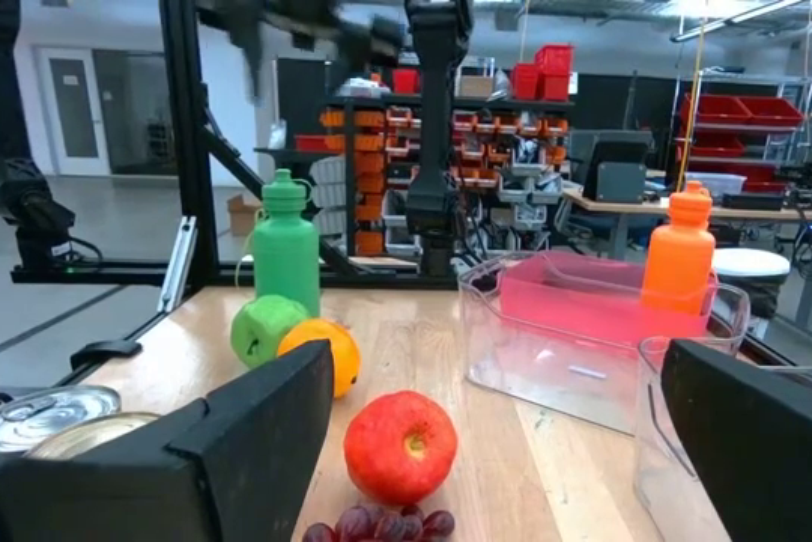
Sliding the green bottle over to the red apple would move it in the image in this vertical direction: down.
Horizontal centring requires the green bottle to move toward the right.
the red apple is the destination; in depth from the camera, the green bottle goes closer
